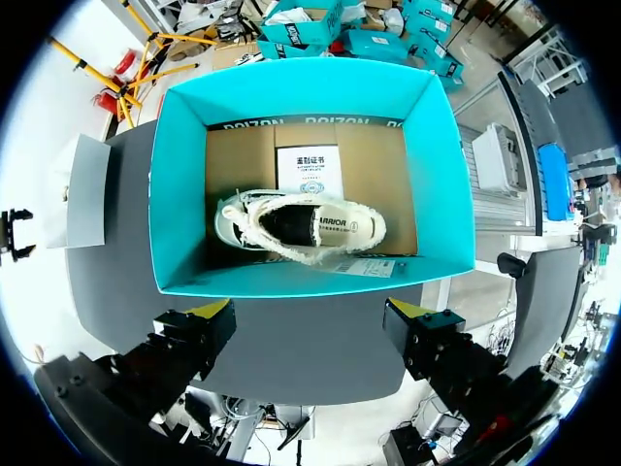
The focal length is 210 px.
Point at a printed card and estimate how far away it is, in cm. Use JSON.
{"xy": [302, 167], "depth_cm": 34.5}
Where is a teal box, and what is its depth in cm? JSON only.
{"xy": [175, 195], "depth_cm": 24.3}
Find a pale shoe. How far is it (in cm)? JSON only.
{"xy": [300, 224], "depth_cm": 28.3}
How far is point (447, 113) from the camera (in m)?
0.203
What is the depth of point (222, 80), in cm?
20.7
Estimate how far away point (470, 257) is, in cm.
20.4
